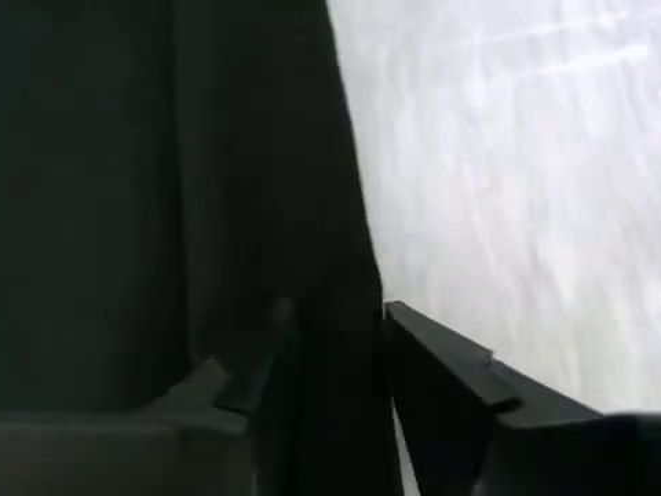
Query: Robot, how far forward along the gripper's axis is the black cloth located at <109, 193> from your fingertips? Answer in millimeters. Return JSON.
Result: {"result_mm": 18}
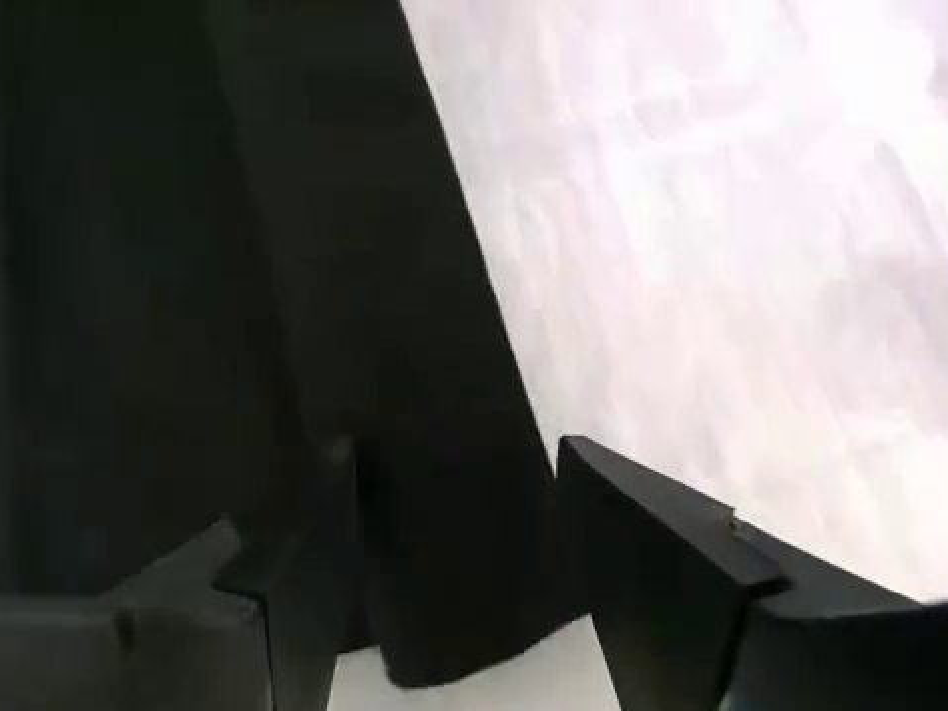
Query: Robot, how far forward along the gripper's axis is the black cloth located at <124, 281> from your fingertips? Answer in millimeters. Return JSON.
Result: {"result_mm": 45}
